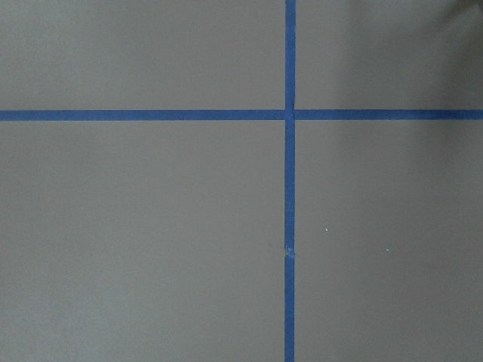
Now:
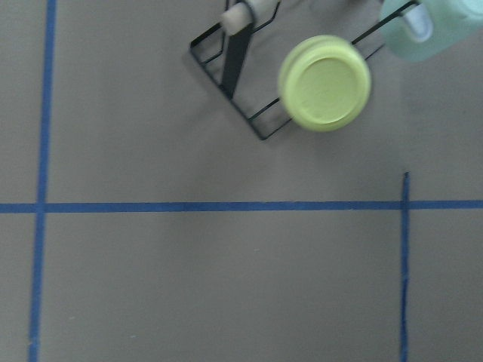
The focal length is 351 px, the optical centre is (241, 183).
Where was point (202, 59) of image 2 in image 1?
out of view
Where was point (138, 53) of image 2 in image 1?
out of view
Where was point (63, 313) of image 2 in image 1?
[312, 225]
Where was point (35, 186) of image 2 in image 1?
[283, 92]
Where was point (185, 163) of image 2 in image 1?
[439, 66]
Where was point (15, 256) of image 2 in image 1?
[264, 165]
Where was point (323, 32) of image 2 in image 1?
out of view
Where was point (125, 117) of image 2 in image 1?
[376, 14]
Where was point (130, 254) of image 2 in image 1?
[379, 165]
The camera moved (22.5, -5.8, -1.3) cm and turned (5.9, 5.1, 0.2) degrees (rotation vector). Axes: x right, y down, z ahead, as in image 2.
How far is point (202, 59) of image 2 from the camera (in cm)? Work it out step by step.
Match in image 1: out of view, so can't triangulate
Depth by eye ≈ 38.9 cm
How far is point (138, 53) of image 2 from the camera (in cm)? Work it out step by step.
Match in image 1: out of view, so can't triangulate
Depth by eye ≈ 38.3 cm
